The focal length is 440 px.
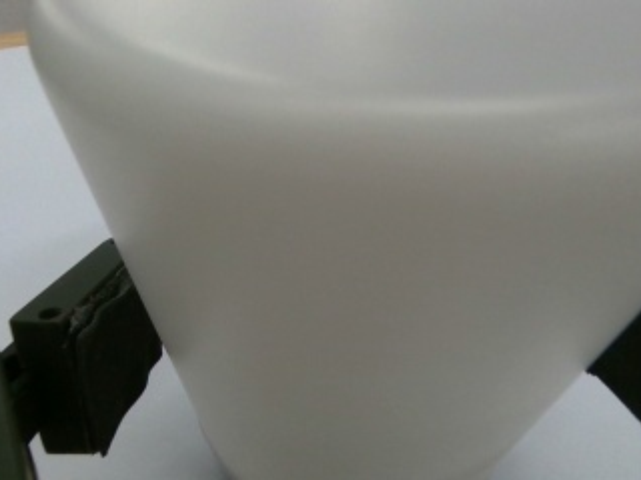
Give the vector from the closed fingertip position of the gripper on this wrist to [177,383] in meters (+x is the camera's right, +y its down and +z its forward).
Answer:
(-0.054, 0.039, 0.026)

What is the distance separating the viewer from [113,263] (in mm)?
80

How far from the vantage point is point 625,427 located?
0.138 metres

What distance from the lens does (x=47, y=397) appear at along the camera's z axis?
6.7cm

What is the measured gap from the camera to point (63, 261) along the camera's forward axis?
17.2 centimetres

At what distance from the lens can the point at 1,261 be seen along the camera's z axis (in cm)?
17.1

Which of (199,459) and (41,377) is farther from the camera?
(199,459)

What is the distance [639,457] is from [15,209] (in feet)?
0.830

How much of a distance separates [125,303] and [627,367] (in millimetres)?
88

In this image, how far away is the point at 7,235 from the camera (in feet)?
0.590

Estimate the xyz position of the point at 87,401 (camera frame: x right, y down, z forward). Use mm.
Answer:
(-37, 26, 68)

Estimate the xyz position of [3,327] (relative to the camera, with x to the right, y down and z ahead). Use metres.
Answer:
(-0.112, 0.031, 0.150)

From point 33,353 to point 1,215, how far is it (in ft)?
0.523

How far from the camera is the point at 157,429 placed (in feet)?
0.426

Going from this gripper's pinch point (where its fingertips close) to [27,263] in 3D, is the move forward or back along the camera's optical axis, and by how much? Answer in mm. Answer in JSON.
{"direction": "forward", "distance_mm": 57}

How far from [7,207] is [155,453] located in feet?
0.451

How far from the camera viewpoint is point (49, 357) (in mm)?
64

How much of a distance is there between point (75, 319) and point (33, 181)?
0.575ft

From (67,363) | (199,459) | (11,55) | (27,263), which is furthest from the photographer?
(11,55)

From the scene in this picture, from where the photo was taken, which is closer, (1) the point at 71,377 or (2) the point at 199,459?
(1) the point at 71,377

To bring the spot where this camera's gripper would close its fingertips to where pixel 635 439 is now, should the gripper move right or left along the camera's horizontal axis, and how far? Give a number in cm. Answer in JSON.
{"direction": "right", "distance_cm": 9.0}

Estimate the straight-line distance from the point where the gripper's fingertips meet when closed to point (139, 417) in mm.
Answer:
81

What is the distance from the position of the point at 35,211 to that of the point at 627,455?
0.241m

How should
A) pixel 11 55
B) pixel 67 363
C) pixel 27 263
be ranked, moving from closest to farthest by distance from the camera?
pixel 67 363
pixel 27 263
pixel 11 55

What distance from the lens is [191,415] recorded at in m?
0.133

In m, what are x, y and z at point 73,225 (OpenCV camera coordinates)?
(-0.107, -0.006, 0.186)

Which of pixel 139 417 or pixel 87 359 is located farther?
pixel 139 417
